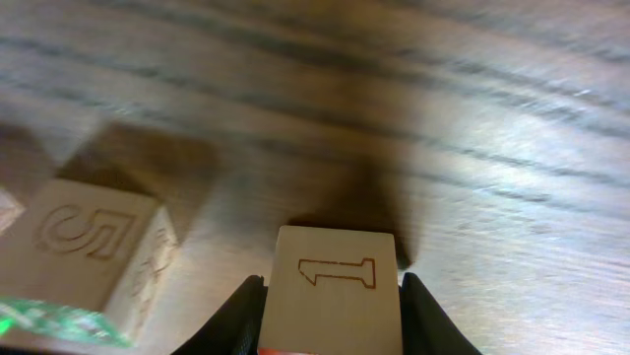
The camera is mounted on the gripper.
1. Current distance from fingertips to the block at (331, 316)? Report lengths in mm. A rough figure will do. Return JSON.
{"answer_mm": 23}
